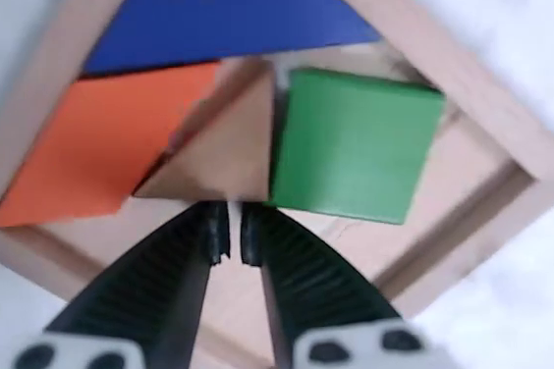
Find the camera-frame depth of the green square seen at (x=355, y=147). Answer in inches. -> About 4 inches.
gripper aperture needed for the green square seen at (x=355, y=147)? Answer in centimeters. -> About 4 centimeters.
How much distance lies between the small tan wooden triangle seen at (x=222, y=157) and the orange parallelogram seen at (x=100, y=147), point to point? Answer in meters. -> About 0.03 meters.
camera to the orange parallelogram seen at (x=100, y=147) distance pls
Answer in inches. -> About 4 inches.
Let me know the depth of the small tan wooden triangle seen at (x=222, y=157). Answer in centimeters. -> About 12 centimeters.
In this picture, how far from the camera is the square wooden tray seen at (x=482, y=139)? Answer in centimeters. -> About 12 centimeters.
